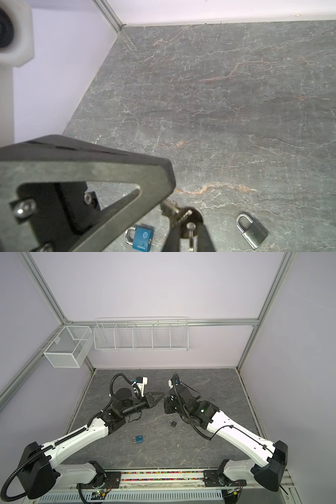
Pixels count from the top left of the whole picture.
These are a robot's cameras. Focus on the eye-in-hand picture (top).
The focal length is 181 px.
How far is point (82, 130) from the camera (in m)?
0.56
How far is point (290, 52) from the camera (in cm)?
42.0
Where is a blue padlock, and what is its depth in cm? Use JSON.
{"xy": [143, 239], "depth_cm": 35.5}
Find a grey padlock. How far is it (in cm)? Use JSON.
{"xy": [253, 232], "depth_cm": 30.2}
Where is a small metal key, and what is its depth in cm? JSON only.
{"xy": [190, 214], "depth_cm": 9.5}
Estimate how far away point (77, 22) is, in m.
0.62
